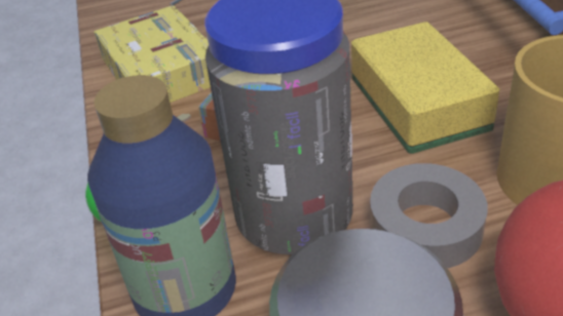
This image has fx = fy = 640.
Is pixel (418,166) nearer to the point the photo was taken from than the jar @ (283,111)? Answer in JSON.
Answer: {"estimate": false}
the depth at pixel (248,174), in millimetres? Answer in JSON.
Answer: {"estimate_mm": 314}
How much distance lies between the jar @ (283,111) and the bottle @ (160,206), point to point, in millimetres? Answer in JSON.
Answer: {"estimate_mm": 67}
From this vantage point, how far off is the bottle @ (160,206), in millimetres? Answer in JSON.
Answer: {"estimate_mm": 266}
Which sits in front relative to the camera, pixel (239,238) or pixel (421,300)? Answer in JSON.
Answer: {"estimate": "pixel (421,300)"}
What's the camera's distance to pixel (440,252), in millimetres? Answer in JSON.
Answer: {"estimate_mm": 328}
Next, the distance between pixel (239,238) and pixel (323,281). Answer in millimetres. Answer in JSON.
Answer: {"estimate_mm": 83}
